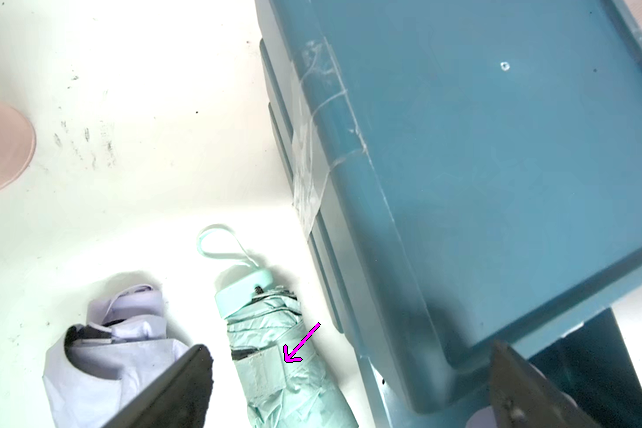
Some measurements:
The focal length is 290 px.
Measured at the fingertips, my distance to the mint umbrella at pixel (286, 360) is 7.0 inches.
